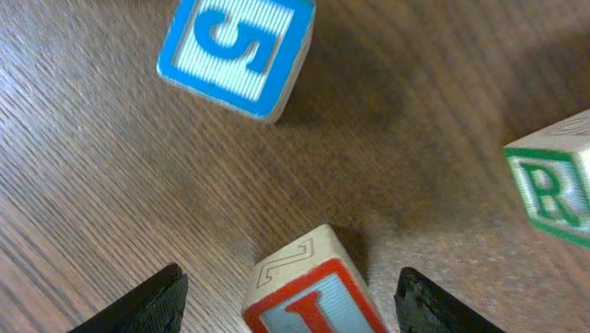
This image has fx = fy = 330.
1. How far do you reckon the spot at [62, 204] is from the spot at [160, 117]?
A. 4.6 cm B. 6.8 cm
A
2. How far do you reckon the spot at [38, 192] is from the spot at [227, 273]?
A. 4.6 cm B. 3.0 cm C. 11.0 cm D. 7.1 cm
D
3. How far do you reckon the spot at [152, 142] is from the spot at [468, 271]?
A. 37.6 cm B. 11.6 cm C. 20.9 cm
B
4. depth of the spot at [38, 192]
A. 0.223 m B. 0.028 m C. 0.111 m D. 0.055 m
C
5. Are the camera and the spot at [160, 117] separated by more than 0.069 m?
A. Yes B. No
A
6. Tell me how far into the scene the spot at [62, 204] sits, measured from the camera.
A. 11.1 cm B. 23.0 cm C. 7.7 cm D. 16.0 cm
A
